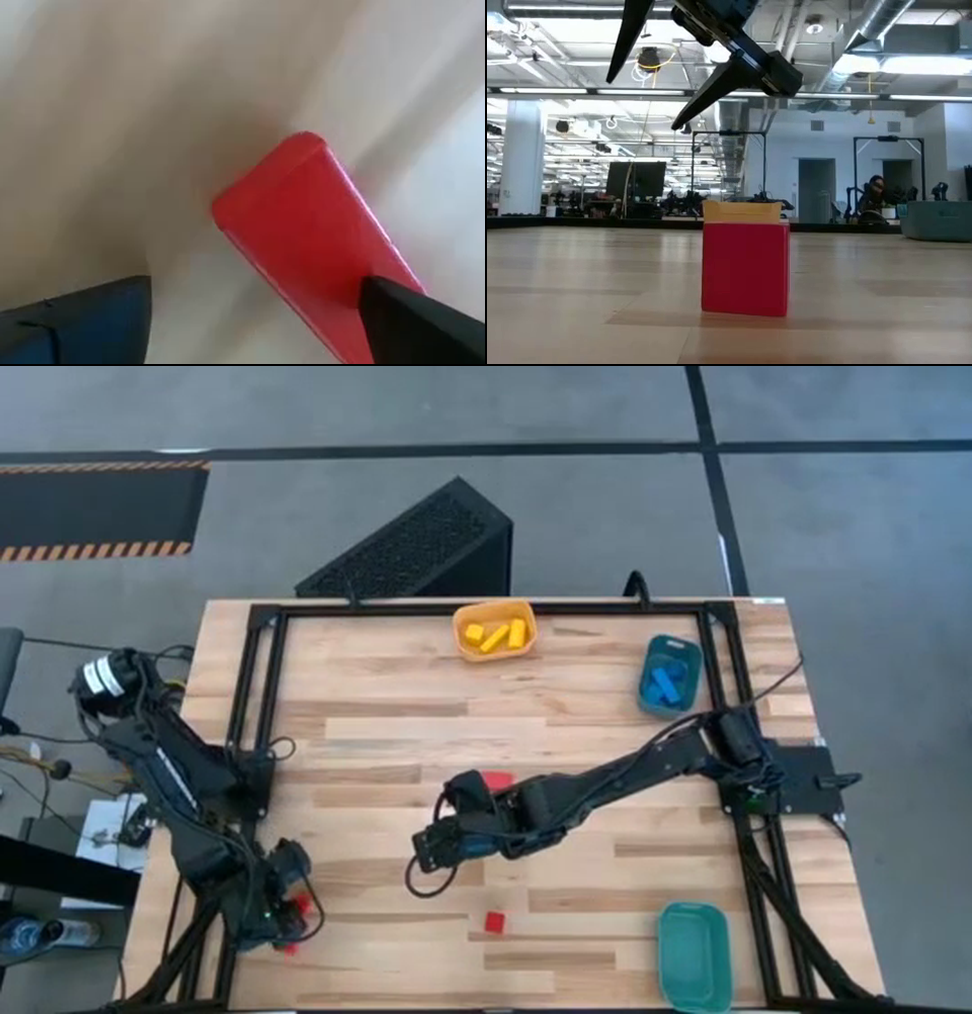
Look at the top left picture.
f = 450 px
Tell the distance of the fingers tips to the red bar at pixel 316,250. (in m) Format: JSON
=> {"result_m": 0.020}
